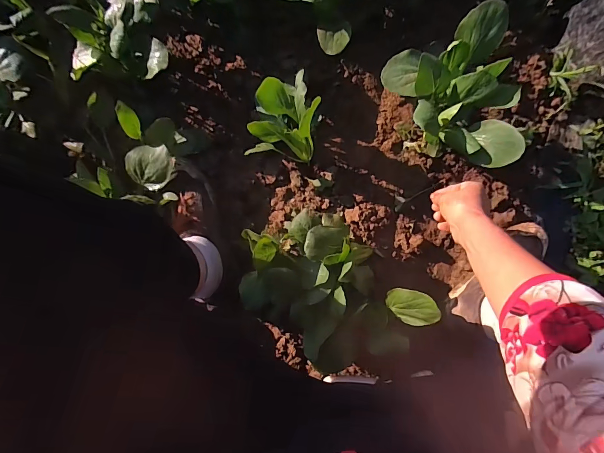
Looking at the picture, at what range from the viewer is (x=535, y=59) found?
0.594 metres

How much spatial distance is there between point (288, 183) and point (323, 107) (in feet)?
0.470

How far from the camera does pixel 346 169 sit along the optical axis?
577 millimetres

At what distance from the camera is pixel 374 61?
23.18 inches

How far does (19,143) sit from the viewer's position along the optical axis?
52.7cm

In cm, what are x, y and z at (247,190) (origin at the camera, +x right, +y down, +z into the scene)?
(-9.0, -6.1, 57.4)

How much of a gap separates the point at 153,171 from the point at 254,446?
48.1cm

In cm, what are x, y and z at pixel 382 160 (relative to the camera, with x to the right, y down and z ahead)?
(13.9, -11.4, 57.8)

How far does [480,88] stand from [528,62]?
241 millimetres

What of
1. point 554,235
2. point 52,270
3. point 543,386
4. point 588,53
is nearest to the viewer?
point 543,386

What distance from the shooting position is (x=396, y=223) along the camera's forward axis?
0.569 meters

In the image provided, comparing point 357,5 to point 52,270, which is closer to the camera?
point 52,270

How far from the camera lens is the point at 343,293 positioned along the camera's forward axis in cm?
45.4

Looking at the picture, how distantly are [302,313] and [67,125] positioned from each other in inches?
18.89

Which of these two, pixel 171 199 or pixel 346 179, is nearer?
pixel 171 199

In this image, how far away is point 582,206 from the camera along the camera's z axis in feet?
1.933

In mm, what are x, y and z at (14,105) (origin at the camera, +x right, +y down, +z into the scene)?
(-424, -180, 523)

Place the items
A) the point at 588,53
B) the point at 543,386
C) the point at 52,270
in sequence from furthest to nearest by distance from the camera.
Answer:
the point at 588,53
the point at 52,270
the point at 543,386

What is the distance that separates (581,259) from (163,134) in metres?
0.761

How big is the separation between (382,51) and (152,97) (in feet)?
1.334

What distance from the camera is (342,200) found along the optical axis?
1.885 ft

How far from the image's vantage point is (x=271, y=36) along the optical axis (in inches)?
22.50

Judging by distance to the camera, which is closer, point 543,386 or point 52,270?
point 543,386
